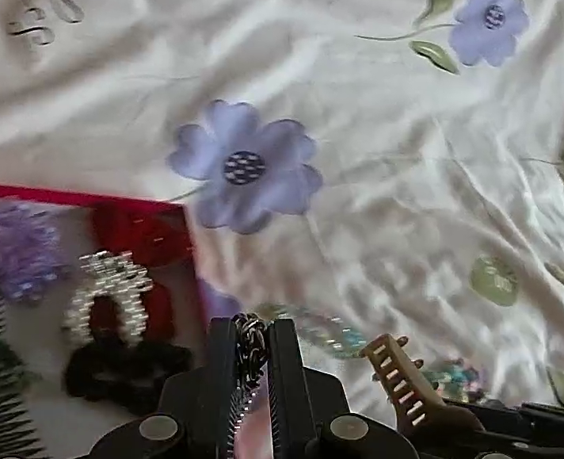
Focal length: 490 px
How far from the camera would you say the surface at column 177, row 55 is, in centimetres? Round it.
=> ~50 centimetres
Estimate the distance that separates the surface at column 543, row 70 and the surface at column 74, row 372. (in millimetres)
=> ~830 millimetres
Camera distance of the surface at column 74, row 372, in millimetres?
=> ~281 millimetres
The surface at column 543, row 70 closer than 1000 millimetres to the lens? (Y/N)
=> Y
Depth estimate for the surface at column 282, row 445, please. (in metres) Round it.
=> ~0.08 metres
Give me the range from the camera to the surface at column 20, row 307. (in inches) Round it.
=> ~12 inches
